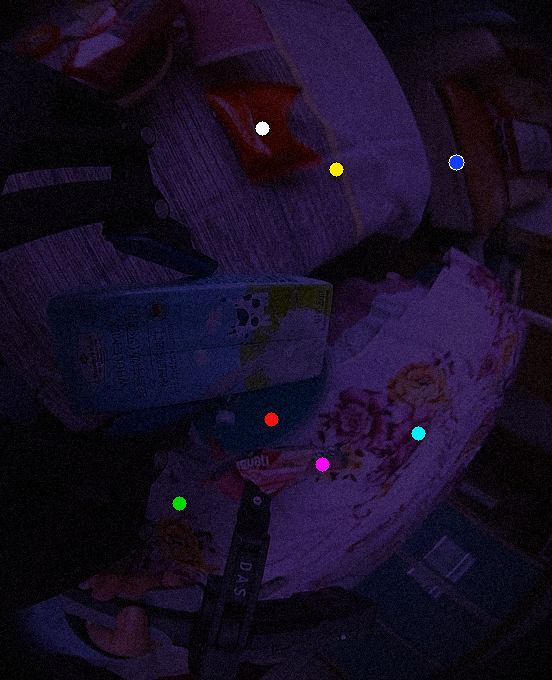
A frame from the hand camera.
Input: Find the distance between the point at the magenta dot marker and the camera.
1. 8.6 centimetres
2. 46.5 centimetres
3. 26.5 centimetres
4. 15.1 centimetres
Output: 4
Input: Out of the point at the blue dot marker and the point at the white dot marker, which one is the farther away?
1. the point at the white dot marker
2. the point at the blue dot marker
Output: 2
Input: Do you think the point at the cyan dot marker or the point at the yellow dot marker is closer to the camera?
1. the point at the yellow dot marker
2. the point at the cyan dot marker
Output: 1
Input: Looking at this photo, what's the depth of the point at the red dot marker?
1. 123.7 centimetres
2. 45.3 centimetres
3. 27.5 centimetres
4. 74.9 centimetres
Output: 2
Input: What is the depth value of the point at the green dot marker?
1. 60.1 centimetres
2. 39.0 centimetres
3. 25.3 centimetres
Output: 2
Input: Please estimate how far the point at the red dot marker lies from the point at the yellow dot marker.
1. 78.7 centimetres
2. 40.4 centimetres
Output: 2
